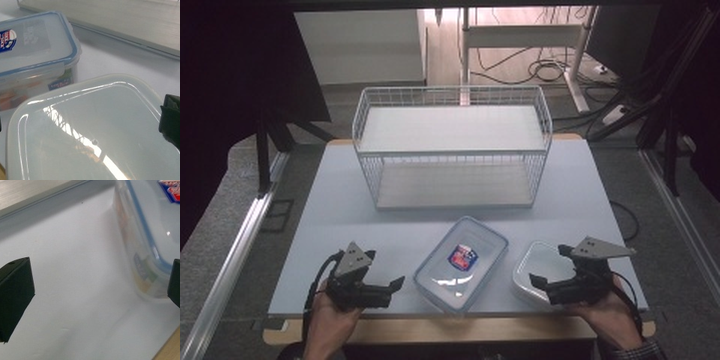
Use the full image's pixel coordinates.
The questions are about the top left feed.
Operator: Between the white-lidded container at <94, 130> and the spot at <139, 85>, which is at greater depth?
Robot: The spot at <139, 85>
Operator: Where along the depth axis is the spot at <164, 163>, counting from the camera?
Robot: Around 16.7 cm
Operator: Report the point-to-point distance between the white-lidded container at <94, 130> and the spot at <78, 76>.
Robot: Around 9.4 cm
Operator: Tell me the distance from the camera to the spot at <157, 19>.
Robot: Around 30.8 cm
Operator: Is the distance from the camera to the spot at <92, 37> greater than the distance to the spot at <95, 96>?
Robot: Yes
